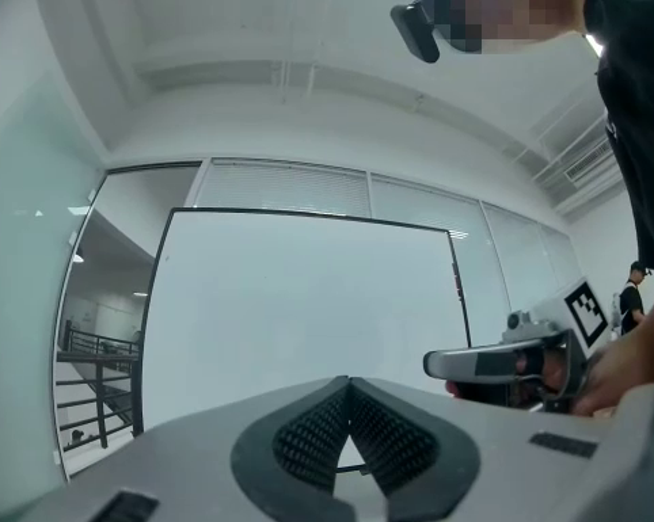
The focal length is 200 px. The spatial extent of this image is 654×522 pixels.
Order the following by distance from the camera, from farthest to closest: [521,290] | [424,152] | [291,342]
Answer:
[424,152] > [521,290] > [291,342]

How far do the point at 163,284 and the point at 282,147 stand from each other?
3.941ft

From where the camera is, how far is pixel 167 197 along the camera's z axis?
117.9 centimetres

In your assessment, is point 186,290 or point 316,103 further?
point 316,103

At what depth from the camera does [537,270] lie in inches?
55.26

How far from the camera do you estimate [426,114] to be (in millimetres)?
1898

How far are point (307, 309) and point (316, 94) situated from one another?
210.9 cm

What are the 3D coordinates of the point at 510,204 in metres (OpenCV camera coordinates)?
(1.924, -0.650, 1.660)

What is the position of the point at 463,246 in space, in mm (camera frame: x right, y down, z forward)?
(994, -124, 1313)

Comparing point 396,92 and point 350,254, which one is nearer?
point 350,254

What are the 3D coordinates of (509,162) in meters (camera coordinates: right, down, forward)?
(2.440, -1.424, 2.049)

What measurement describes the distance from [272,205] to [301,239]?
1.882 feet

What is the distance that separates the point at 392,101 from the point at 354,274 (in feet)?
7.138

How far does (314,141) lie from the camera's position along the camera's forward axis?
1461 mm

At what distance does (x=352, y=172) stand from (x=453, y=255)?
36.38 inches

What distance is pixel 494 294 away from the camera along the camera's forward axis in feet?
3.940

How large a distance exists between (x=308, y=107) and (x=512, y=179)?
2.460 metres

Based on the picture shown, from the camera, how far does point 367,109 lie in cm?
177.2

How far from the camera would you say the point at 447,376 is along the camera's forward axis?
135 millimetres

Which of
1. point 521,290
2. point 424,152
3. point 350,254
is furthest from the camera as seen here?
point 424,152

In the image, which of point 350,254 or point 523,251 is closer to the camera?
point 350,254

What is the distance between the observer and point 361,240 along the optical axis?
77.9 cm

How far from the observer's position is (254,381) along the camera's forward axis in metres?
0.553
